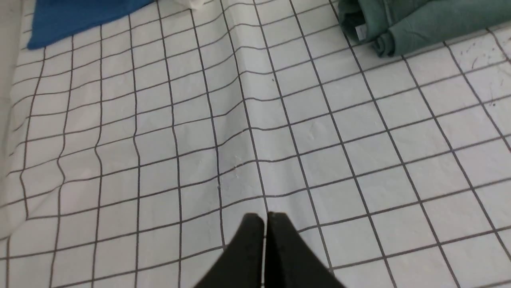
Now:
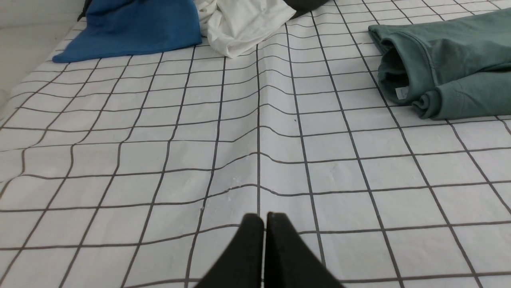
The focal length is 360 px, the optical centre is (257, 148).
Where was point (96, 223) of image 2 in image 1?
[142, 211]
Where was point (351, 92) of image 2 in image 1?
[316, 35]
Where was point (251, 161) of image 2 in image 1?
[246, 137]
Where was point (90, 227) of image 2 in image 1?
[139, 215]
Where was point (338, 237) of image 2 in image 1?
[323, 190]
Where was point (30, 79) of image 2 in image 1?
[19, 75]
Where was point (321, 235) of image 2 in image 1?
[311, 191]
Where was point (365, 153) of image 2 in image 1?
[335, 105]
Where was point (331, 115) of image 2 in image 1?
[303, 67]
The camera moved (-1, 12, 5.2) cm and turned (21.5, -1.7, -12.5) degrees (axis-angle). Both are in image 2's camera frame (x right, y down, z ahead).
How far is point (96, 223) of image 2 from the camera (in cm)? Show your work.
Match in image 1: (142, 211)
Lens distortion: small
With the camera's turn undone = (142, 211) rotated by (-21.5, 1.7, 12.5) degrees = (111, 334)
Disparity in y = 334 - 223 = 111 px
Pixels from centre = 334 - 148 = 186 px
Depth = (focal length * move down - pixels from centre * move ahead) / disparity = (360 * 12 - 186 * 5.2) / 111 = (4320 - 967.2) / 111 = 3352.8 / 111 = 30.2 cm
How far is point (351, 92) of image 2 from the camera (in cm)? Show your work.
Match in image 1: (316, 35)
Lens distortion: small
With the camera's turn undone = (316, 35) rotated by (-21.5, 1.7, 12.5) degrees = (333, 188)
Disparity in y = 188 - 92 = 96 px
Pixels from centre = 188 - 148 = 40 px
Depth = (focal length * move down - pixels from centre * move ahead) / disparity = (360 * 12 - 40 * 5.2) / 96 = (4320 - 208) / 96 = 4112 / 96 = 42.8 cm
